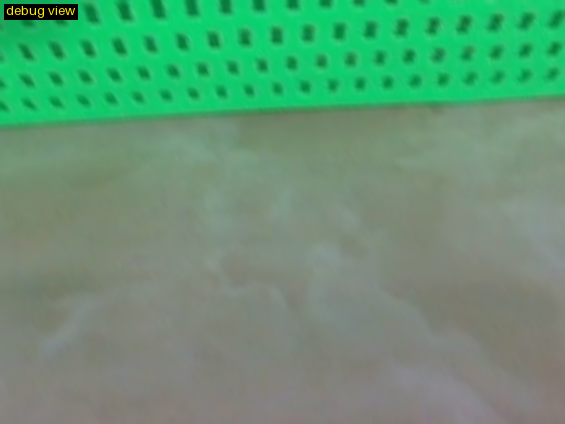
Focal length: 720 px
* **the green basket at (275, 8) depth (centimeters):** 15.4
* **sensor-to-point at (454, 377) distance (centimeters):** 16.3
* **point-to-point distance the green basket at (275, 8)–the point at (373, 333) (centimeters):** 7.7
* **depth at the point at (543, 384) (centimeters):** 16.2
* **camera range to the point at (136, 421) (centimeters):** 15.8
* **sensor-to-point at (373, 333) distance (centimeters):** 16.9
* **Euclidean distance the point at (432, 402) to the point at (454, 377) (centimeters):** 0.8
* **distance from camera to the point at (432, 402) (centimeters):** 16.0
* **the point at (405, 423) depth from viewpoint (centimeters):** 15.7
